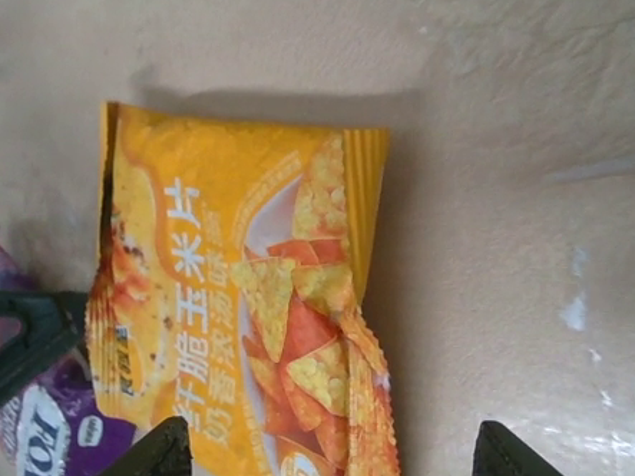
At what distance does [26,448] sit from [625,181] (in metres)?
0.311

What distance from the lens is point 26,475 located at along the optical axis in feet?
1.003

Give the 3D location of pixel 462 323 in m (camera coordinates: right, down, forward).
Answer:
(0.037, 0.022, 0.144)

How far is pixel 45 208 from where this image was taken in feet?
1.023

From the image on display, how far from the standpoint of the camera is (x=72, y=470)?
289 mm

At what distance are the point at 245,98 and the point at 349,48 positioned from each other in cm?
4.6

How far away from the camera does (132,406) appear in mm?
229

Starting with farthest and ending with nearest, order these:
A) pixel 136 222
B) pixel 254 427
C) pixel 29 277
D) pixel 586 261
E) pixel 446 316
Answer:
pixel 29 277 → pixel 136 222 → pixel 254 427 → pixel 446 316 → pixel 586 261

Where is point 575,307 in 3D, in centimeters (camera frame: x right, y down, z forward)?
(5.7, 1.5, 12.4)

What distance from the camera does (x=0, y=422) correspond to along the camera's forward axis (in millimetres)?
315

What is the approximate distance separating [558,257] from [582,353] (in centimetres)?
2.2

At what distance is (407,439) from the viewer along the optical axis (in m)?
0.162

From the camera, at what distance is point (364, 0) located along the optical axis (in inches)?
5.90

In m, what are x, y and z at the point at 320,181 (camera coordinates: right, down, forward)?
(0.001, -0.014, 0.144)

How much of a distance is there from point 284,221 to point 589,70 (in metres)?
0.081

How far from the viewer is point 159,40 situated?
21.5 centimetres

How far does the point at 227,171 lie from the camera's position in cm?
16.9

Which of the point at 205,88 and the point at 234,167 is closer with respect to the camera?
the point at 234,167

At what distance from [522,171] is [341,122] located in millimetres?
55

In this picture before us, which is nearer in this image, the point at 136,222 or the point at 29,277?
the point at 136,222

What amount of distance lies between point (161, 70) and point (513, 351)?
0.163 metres

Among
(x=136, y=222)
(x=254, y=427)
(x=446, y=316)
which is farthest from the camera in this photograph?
(x=136, y=222)

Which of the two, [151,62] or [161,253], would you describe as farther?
[151,62]
